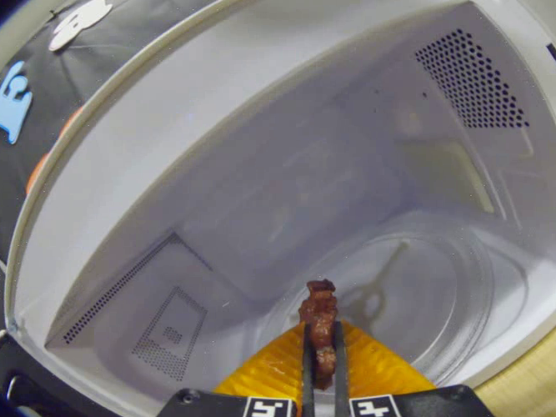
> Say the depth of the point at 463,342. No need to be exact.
Maybe 12 cm.
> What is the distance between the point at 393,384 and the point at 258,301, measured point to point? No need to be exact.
My estimate is 28 cm.
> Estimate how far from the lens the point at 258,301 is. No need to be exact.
Close to 33 cm.
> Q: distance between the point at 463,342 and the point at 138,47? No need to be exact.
Roughly 80 cm in a straight line.
